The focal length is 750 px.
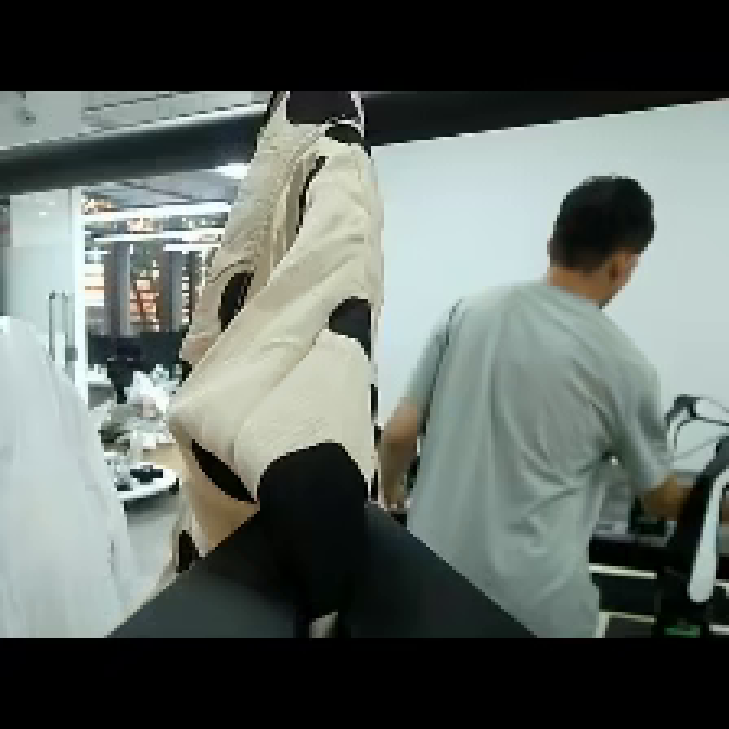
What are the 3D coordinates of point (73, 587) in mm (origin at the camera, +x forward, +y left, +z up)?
(723, 235, -178)

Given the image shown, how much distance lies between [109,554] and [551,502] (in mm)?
650

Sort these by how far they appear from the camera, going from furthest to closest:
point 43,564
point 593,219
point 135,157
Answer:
1. point 593,219
2. point 43,564
3. point 135,157

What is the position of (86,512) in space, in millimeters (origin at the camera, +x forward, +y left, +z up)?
(769, 237, -112)

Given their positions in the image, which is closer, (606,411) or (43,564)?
(43,564)

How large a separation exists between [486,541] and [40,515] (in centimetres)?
67.3

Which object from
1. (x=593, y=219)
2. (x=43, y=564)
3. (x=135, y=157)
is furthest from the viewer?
(x=593, y=219)

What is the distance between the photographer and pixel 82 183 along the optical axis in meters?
0.392

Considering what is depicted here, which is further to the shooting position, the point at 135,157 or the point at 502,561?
the point at 502,561

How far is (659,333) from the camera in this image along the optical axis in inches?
109.15

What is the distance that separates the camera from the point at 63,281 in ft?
13.574

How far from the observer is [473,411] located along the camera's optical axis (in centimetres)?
113.8

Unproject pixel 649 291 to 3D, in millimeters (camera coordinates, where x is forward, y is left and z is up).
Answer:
(2792, -1238, 420)

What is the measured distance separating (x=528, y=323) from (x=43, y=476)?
73.0cm

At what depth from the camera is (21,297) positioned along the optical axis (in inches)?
161.96

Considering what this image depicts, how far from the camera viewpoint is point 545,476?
3.638 feet

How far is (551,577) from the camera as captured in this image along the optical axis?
1113 mm

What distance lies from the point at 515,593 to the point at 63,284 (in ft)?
11.782

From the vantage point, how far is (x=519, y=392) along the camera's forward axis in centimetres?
110.7

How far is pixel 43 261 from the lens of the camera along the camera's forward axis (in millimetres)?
4134

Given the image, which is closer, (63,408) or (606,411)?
(63,408)

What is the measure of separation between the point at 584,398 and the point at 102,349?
350.5cm

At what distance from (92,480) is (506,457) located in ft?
2.007
